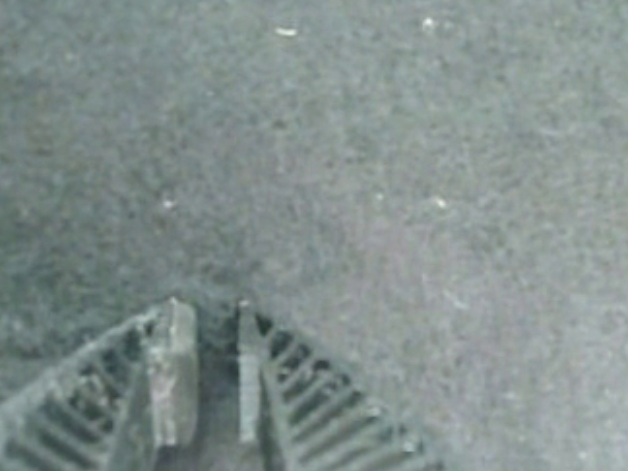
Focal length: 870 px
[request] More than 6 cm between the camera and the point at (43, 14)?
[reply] Yep
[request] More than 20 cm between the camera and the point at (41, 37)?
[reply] Nope
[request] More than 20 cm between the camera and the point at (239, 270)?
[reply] Nope
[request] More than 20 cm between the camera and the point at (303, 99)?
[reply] Nope
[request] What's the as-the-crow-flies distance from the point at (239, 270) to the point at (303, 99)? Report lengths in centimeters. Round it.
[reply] I'd say 3 cm.
